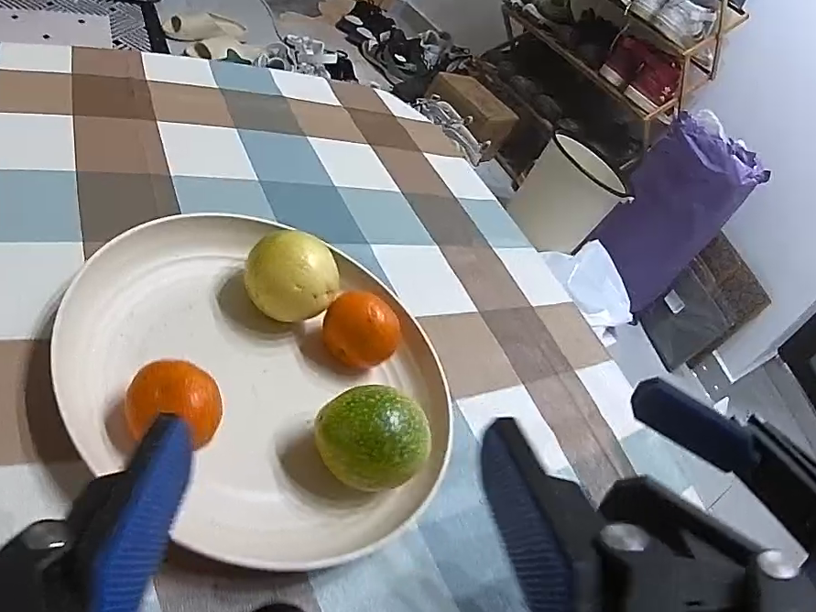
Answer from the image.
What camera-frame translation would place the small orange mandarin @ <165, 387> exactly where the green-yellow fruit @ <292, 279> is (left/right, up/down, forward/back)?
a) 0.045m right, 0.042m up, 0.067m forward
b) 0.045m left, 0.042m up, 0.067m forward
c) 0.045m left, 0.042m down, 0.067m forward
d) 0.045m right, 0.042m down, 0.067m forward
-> a
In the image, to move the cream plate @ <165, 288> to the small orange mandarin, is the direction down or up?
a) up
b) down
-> b
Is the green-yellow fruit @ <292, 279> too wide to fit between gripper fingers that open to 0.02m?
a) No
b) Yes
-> b
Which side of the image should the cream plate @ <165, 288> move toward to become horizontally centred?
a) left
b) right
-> b
